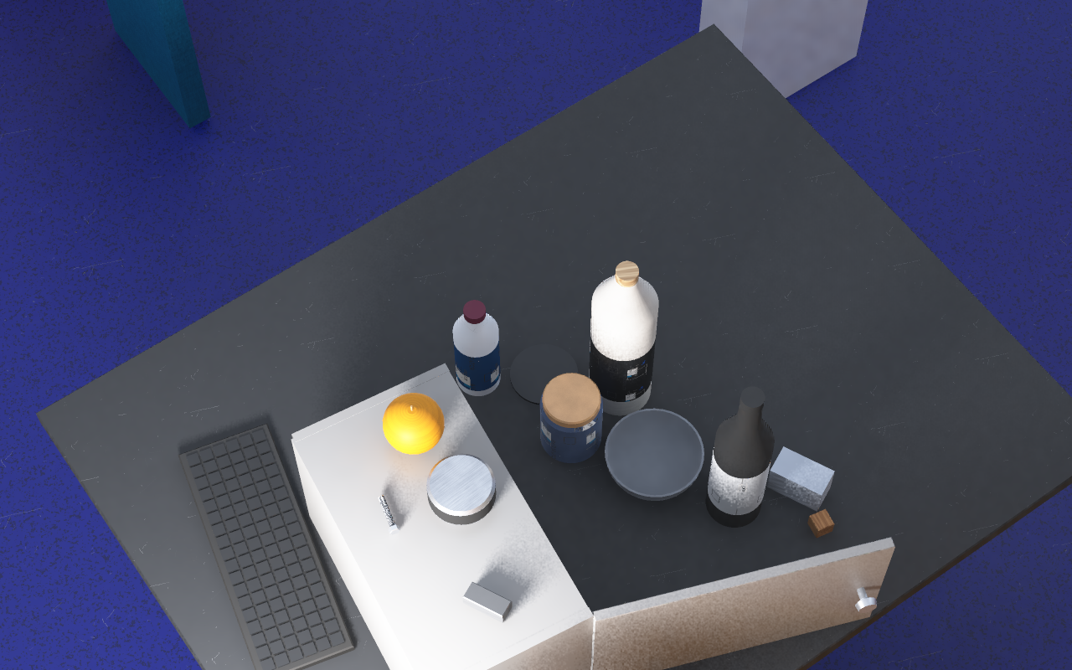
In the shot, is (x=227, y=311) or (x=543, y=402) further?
(x=227, y=311)

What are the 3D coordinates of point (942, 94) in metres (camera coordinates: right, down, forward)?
(0.829, -0.491, 4.083)

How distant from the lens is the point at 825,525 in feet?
8.83

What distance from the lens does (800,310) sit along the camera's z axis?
289.0cm

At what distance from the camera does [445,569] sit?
8.010ft

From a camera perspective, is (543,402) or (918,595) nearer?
(543,402)

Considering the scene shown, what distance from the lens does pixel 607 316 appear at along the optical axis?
102.40 inches

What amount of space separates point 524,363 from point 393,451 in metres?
0.38

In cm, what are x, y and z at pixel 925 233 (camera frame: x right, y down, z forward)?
(76.0, -19.9, 391.3)

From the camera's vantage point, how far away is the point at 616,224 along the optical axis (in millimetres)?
2967

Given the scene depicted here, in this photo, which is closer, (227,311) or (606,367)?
(606,367)

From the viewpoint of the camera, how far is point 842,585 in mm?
2521

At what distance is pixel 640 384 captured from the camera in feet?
9.00

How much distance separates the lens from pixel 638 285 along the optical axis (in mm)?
2578

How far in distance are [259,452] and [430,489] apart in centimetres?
39.4

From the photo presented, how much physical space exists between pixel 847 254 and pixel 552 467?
0.56 meters

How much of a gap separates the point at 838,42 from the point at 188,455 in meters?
1.84
